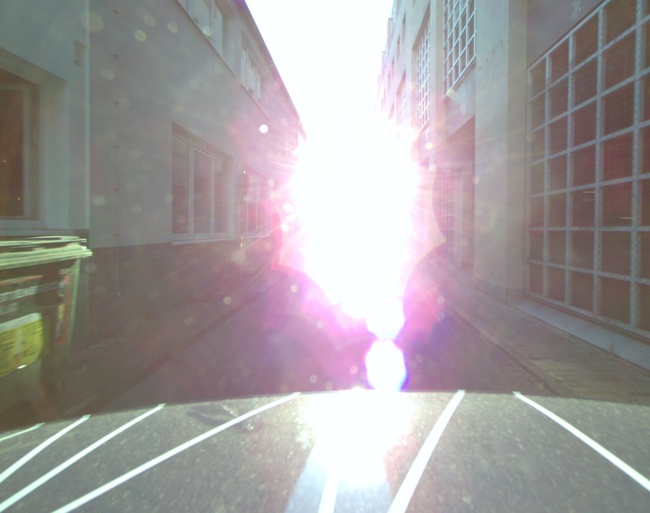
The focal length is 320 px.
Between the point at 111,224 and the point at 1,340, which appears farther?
the point at 111,224

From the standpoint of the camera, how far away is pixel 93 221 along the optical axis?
4.04 meters

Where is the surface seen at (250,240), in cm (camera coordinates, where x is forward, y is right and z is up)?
(996, -221, 51)

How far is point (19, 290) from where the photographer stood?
2.36m

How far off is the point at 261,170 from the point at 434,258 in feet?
30.8

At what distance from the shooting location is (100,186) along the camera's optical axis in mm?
4106

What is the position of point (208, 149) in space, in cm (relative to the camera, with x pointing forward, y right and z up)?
(671, -238, 224)

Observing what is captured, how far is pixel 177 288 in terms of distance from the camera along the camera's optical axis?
19.1ft

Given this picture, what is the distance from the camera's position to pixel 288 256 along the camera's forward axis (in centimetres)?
1677

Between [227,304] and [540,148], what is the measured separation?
22.7 feet

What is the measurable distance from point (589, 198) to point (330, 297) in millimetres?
5499

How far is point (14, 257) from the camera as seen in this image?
3210 millimetres

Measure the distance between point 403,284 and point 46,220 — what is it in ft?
25.8

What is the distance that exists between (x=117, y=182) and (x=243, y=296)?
393 centimetres

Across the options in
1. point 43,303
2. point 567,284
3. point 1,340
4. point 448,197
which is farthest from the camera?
point 448,197

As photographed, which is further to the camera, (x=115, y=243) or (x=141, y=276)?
(x=141, y=276)

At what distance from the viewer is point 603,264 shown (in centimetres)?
400

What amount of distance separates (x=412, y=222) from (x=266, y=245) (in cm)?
1200

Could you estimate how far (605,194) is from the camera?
12.3ft

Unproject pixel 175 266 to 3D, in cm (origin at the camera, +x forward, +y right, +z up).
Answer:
(576, -252, -14)

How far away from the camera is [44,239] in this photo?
367 centimetres

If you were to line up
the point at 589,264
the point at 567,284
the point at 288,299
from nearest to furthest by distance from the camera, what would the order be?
the point at 589,264
the point at 567,284
the point at 288,299

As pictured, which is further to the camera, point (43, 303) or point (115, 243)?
point (115, 243)
